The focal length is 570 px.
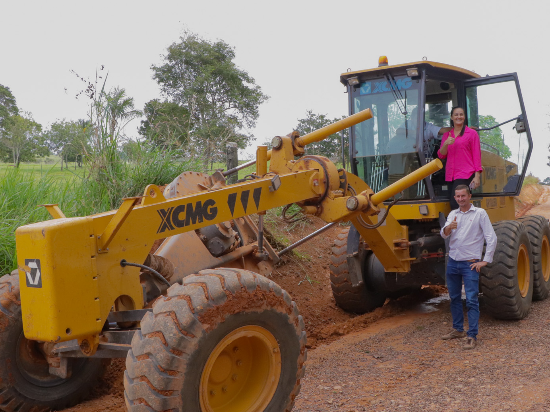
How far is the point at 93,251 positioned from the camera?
3.32 m

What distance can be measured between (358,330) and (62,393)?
11.2 feet

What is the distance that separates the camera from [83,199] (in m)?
7.25

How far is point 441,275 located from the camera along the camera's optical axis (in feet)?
21.8

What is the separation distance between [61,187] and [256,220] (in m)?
2.60

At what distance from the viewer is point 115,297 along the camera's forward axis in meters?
3.43

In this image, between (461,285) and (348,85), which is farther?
(348,85)

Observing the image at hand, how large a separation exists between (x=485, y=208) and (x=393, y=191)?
2.48 metres

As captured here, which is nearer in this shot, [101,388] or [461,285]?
[101,388]

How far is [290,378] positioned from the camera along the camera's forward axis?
3.40m

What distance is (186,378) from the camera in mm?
2859

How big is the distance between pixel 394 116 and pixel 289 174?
269 centimetres

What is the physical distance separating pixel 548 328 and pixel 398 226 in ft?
6.54

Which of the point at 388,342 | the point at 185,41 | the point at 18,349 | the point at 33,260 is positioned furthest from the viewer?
the point at 185,41

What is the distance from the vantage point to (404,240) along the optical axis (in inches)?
246

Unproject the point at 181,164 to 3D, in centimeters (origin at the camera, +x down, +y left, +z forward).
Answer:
(-60, 136, 833)

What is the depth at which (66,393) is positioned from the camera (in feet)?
13.9

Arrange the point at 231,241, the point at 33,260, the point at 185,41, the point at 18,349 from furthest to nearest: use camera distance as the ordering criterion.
the point at 185,41, the point at 231,241, the point at 18,349, the point at 33,260

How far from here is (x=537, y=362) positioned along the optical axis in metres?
4.86

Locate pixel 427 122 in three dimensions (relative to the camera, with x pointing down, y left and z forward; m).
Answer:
(-1.00, -1.80, 6.64)

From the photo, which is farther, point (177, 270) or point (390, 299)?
point (390, 299)

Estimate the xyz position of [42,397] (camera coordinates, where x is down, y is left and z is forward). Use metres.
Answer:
(1.37, 1.66, 4.13)

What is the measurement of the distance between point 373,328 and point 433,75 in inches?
121
